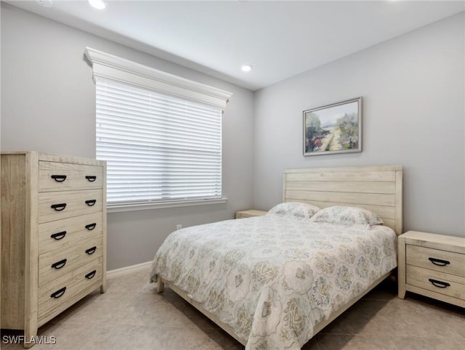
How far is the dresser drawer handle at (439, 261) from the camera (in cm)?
197.9
